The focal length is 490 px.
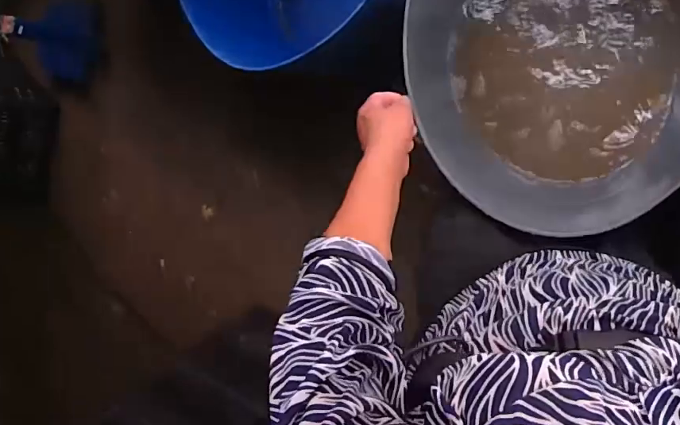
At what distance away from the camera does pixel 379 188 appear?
45.1 cm

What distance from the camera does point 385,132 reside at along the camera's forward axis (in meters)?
0.491

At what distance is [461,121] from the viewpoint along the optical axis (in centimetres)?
105.6

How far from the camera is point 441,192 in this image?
86.9 centimetres

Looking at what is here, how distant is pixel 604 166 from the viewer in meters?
0.956

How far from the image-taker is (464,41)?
1011mm
